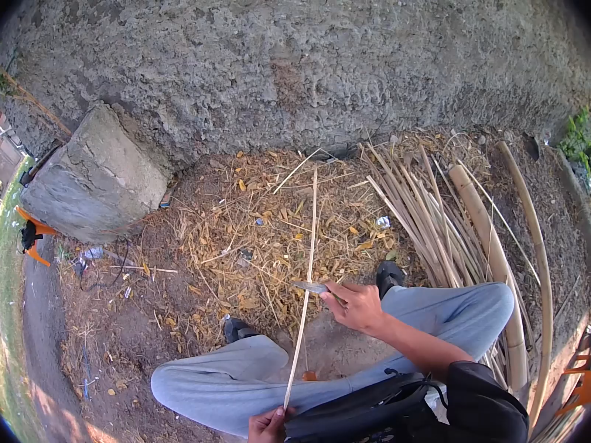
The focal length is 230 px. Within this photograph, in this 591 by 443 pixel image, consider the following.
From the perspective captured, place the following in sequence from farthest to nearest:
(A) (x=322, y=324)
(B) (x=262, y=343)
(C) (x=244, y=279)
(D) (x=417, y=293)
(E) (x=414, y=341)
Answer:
(C) (x=244, y=279), (A) (x=322, y=324), (B) (x=262, y=343), (D) (x=417, y=293), (E) (x=414, y=341)

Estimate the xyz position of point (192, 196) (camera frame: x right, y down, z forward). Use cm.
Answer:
(-44.2, -10.9, 90.2)

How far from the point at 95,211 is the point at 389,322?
3.547ft

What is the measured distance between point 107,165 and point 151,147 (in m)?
0.253

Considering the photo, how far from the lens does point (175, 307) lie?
2.655ft

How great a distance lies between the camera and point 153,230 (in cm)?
86.7

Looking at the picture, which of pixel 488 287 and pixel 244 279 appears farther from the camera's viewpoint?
pixel 244 279

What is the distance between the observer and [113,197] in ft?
2.166

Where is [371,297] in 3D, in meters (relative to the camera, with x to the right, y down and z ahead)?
(0.141, 0.141, 0.391)

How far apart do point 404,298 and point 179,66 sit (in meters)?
1.027

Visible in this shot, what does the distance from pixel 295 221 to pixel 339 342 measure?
492 mm

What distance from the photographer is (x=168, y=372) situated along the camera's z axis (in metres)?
0.335

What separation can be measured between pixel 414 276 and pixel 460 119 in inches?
34.44

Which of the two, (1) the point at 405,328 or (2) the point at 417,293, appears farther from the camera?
(2) the point at 417,293

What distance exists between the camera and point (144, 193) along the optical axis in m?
0.796

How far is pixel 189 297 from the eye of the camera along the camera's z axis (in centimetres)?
81.4

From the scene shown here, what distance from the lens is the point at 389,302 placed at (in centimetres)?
66.4

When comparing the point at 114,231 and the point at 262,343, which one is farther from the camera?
the point at 114,231

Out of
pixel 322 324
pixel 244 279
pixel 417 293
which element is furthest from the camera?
pixel 244 279

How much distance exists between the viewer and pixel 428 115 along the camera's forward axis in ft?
2.867

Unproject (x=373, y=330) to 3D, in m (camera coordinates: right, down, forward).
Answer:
(0.147, 0.206, 0.379)

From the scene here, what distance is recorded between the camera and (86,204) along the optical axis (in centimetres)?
61.2

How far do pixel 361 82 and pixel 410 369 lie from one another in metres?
0.912
